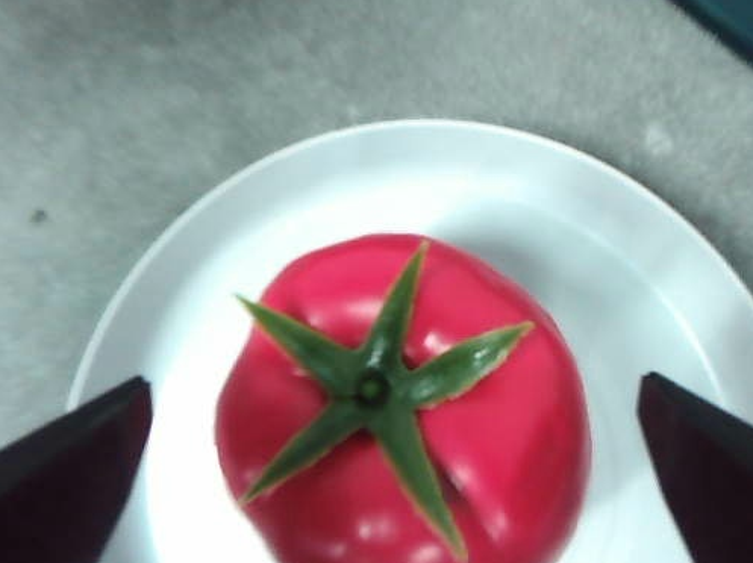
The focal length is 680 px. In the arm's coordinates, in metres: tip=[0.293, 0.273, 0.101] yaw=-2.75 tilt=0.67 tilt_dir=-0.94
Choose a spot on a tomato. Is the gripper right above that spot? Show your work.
Tomato: at (406, 416)
Where the gripper would land: (401, 396)
Gap right in the picture ≈ 0.002 m
Gap up in the picture ≈ -0.004 m
Picture right, in the arm's axes = (cos(yaw), sin(yaw)) = (cos(-2.75), sin(-2.75)) = (-0.924, -0.382)
Picture up, in the arm's axes = (-sin(yaw), cos(yaw)) = (0.382, -0.924)
Move = gap right × picture right + gap up × picture up = 0.002 × (-0.924, -0.382) + (-0.004) × (0.382, -0.924) = (-0.003, 0.003) m
Target = tip + move = (0.293, 0.273) + (-0.003, 0.003) = (0.290, 0.276) m
Distance to move = √((-0.003)² + 0.003²) = 0.004 m
Lined up (within 0.02 m)? 0.004 < 0.02, so yes
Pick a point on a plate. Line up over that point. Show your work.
Plate: at (658, 265)
Where the gripper would land: (401, 396)
Gap right in the picture ≈ 0.058 m
Gap up in the picture ≈ 0.036 m
Picture right, in the arm's axes = (cos(yaw), sin(yaw)) = (cos(-2.75), sin(-2.75)) = (-0.924, -0.382)
Picture up, in the arm's axes = (-sin(yaw), cos(yaw)) = (0.382, -0.924)
Move = gap right × picture right + gap up × picture up = 0.058 × (-0.924, -0.382) + 0.036 × (0.382, -0.924) = (-0.040, -0.055) m
Target = tip + move = (0.293, 0.273) + (-0.040, -0.055) = (0.253, 0.218) m
Distance to move = √((-0.040)² + (-0.055)²) = 0.068 m
Lined up to begin with (within 0.02 m)? 0.068 ≥ 0.02, so no
